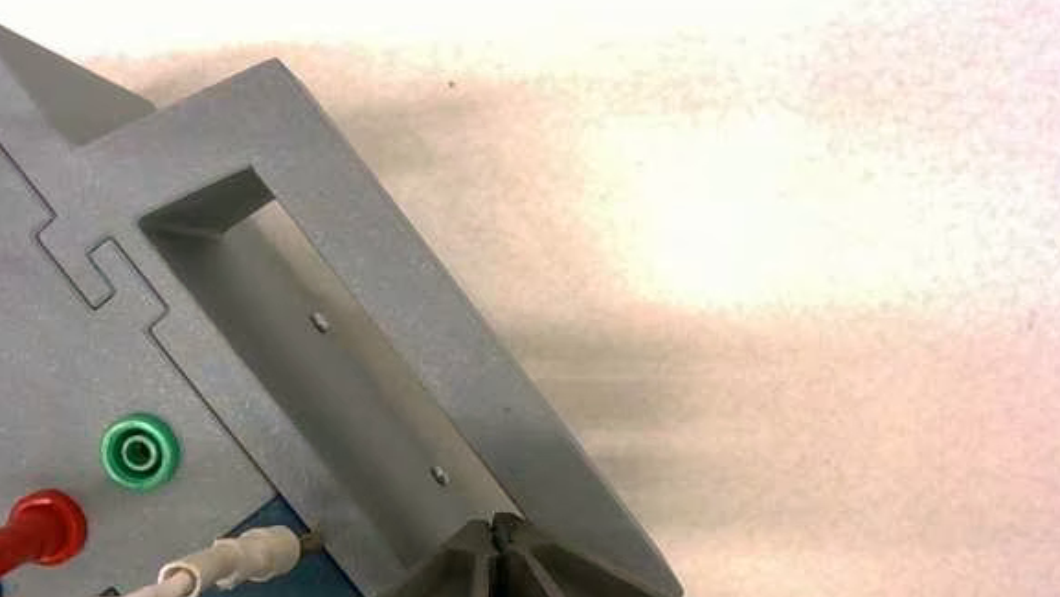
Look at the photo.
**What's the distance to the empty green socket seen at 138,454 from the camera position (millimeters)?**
139 millimeters

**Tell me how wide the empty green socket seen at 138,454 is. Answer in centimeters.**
1.4 centimeters

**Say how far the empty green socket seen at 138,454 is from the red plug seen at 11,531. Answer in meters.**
0.024 meters

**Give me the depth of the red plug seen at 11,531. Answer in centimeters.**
13.4 centimeters

